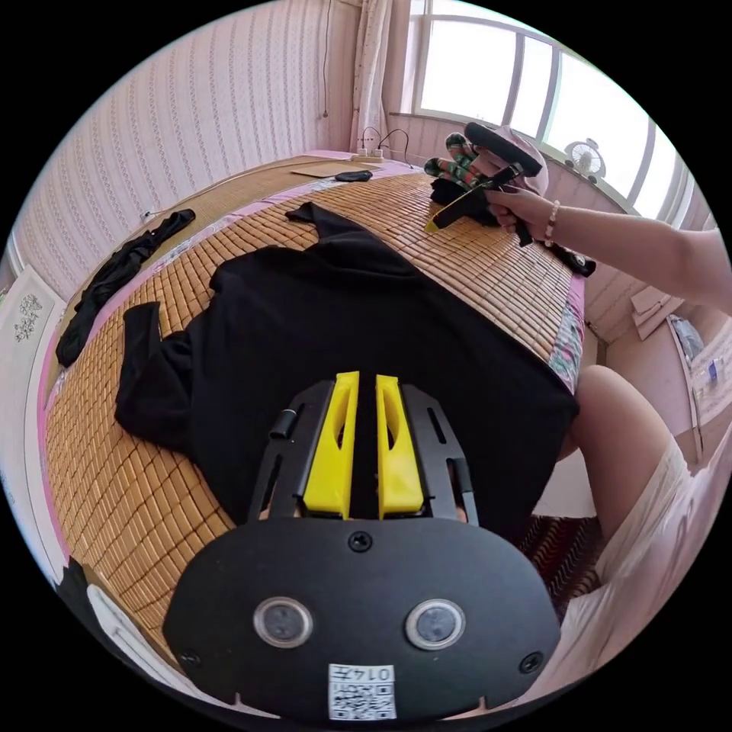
how far apart the point at (296, 355) and the point at (313, 248)
(in millimeters)
~231 mm
Need depth of the point at (313, 248) from the camera. (in millimeters)
~362 mm
Work out how far the point at (354, 329) is from the camera's viewpoint. (in millimeters)
~305 mm
How far from the camera would you say the point at (190, 435) is? (in millimeters)
~206 mm
